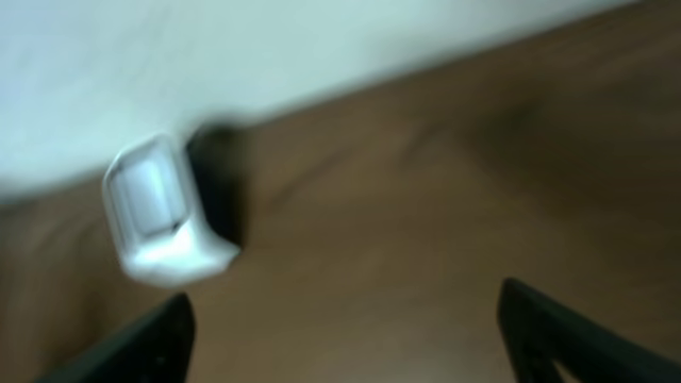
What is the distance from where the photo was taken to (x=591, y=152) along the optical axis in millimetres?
245

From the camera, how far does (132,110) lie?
36.7 centimetres

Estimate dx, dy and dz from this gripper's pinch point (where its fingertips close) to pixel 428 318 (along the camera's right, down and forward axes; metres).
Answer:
(0.069, 0.062, 0.164)

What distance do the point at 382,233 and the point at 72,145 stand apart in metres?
0.404

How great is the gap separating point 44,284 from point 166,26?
0.429m

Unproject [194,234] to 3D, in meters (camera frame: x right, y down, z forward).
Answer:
(-0.123, 0.038, 0.296)

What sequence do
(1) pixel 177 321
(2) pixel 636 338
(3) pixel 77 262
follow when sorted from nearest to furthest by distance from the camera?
1. (1) pixel 177 321
2. (2) pixel 636 338
3. (3) pixel 77 262

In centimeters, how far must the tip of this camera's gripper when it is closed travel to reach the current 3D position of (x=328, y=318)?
21.0

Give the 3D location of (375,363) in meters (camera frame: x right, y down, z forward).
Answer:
(0.029, 0.134, 0.266)

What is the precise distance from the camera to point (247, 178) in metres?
0.373

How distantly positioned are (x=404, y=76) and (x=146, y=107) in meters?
0.271

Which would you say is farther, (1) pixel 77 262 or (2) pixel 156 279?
(1) pixel 77 262

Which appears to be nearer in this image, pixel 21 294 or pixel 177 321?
pixel 177 321

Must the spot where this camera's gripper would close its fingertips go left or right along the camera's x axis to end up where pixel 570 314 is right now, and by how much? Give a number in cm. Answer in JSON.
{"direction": "right", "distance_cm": 4.9}

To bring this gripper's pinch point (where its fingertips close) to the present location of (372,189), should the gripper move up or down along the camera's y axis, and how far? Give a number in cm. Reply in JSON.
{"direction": "up", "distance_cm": 3.5}

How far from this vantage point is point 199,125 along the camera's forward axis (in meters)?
0.403

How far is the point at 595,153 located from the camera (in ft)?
0.798

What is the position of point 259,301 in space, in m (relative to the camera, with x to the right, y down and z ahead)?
(-0.073, 0.105, 0.324)

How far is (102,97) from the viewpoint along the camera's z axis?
34.3 centimetres

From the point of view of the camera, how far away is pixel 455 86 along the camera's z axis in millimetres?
301

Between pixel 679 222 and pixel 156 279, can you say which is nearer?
pixel 679 222

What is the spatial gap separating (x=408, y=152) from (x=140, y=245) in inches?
10.17

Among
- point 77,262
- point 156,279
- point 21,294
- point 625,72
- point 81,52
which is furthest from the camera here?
point 21,294

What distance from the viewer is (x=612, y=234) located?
226 mm

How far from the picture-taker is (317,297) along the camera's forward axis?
301 millimetres

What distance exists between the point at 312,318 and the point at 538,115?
0.812 ft

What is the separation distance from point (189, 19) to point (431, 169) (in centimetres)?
22.5
